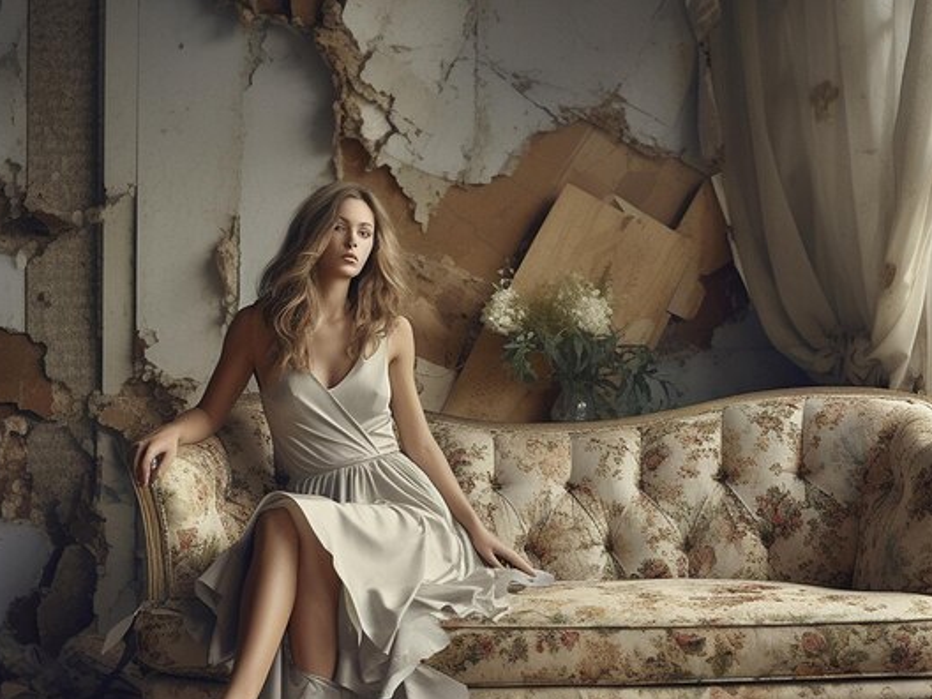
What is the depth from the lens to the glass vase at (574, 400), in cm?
361.3
